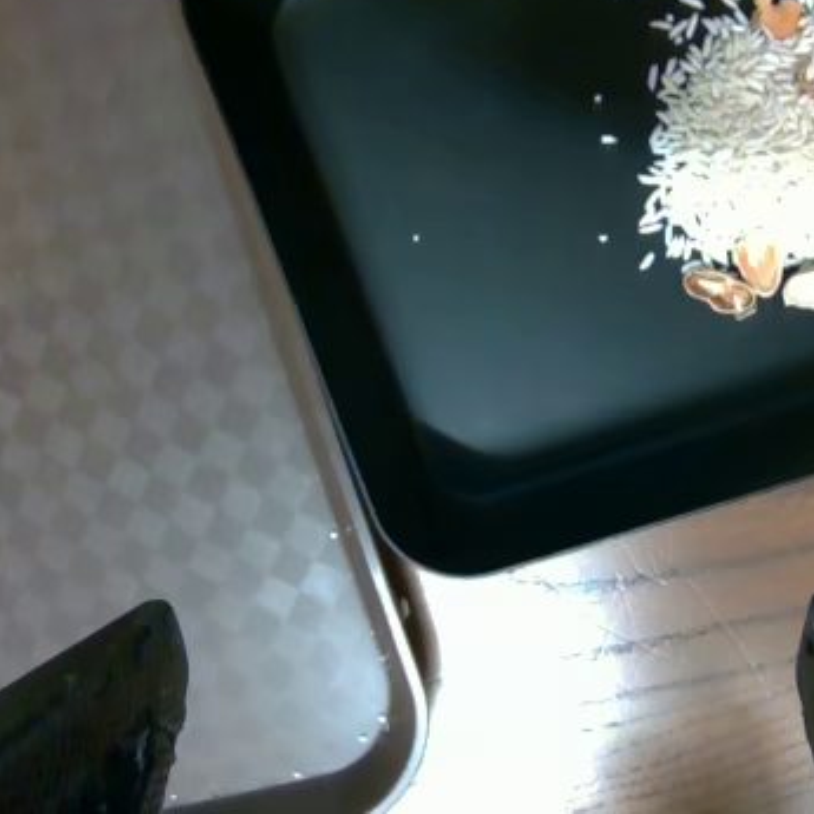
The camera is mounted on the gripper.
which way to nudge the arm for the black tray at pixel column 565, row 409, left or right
Right.
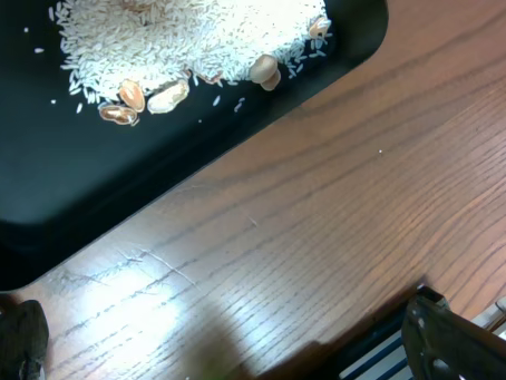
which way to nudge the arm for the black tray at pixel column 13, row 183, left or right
Left.
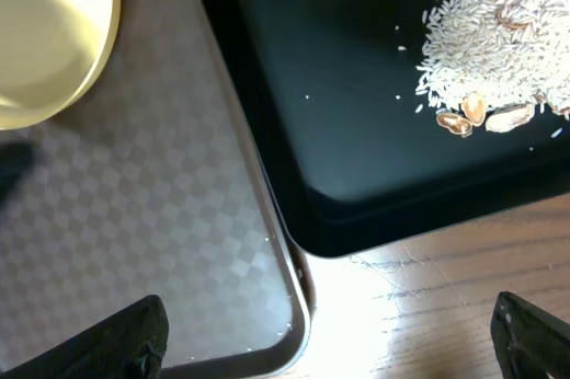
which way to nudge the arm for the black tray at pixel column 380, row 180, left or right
Right.
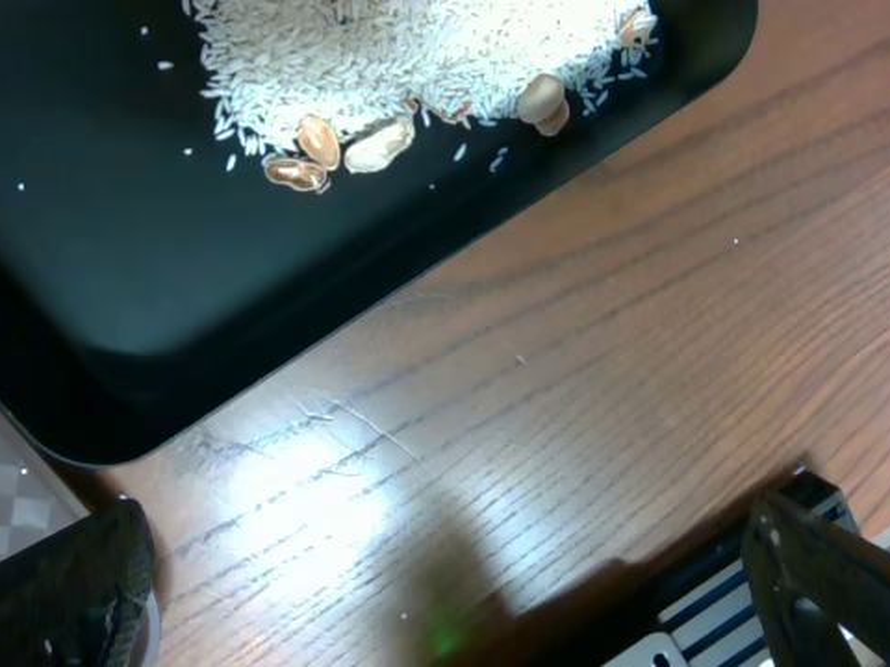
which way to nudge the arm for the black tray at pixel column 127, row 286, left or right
Left.
